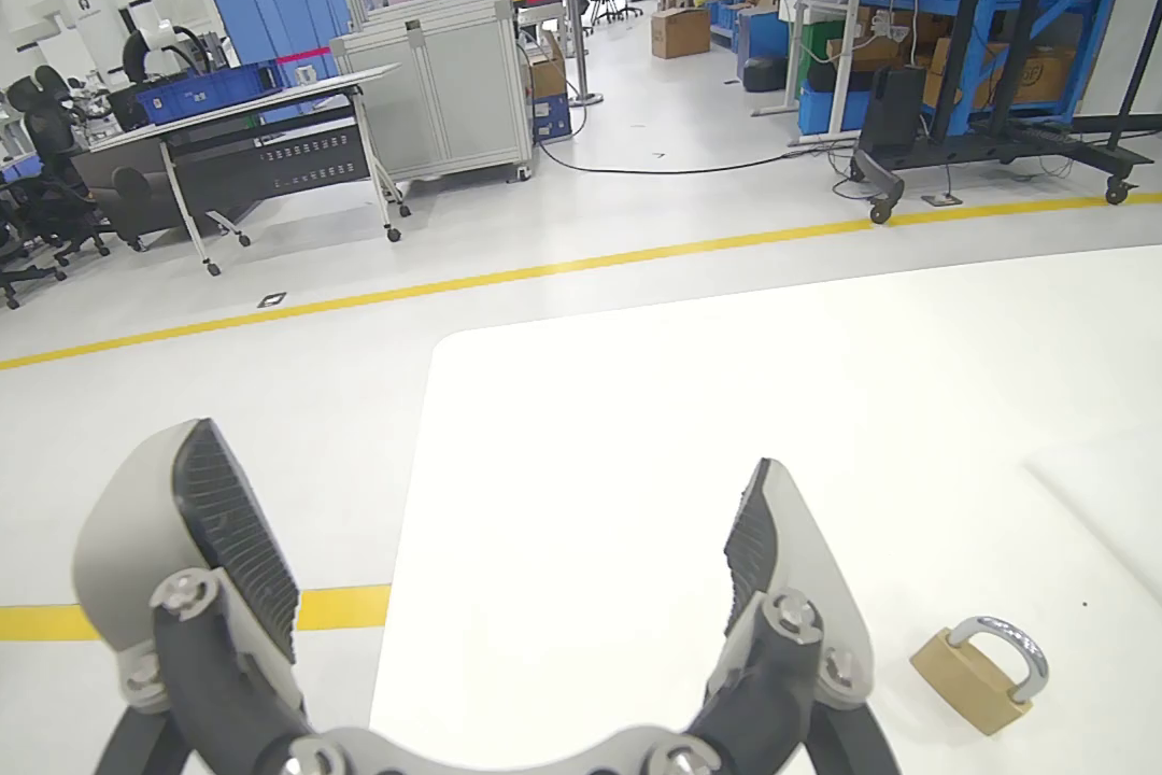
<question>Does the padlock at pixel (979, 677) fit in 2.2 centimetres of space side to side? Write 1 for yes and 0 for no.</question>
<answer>0</answer>
